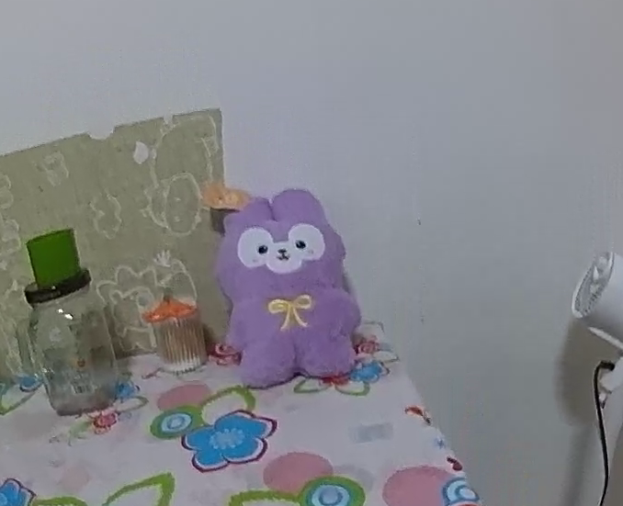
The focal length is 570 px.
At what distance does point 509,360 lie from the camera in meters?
0.751

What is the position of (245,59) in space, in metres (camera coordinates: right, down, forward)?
(-0.077, -0.227, 0.627)

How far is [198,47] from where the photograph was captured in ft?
2.025

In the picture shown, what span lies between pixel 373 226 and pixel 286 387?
23.8 centimetres

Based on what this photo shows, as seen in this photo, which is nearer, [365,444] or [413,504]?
[413,504]

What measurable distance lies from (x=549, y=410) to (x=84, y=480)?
2.184ft

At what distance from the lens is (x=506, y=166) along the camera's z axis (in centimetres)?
68.7

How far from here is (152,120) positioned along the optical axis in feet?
2.069

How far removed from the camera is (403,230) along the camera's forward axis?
69.3 cm

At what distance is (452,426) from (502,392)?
0.088 m

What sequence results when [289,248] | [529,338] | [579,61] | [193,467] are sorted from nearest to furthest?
[193,467] < [289,248] < [579,61] < [529,338]

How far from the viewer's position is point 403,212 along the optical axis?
68.7 centimetres

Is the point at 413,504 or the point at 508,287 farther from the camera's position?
the point at 508,287

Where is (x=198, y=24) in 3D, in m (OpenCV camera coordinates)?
(-0.131, -0.270, 0.611)

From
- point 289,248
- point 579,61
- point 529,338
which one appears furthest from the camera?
point 529,338

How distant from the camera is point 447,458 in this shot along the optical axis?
15.86 inches

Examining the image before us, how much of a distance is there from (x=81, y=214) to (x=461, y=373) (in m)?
0.538

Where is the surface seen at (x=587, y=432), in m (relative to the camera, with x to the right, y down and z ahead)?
(0.445, 0.272, 0.799)

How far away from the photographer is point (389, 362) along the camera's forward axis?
58.1cm

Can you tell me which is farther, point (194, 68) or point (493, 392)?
point (493, 392)

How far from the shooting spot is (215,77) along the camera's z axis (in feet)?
2.060

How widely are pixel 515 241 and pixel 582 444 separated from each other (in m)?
0.375

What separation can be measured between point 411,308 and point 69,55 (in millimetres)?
530
